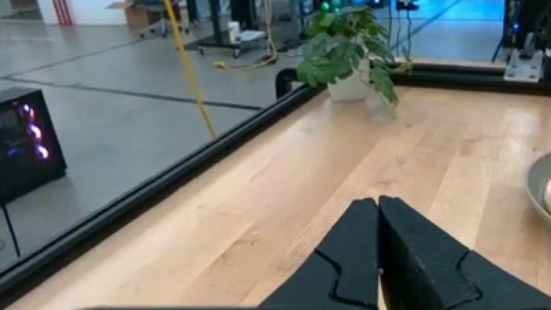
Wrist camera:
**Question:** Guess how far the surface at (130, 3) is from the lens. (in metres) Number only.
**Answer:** 5.563

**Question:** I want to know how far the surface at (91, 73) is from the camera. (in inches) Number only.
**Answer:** 181.9

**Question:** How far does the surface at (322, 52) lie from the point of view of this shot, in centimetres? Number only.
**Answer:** 64.4

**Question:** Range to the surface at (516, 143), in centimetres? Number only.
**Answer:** 50.4

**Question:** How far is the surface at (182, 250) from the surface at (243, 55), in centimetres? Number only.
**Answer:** 421.6

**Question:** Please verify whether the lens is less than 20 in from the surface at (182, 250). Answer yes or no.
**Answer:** Yes.

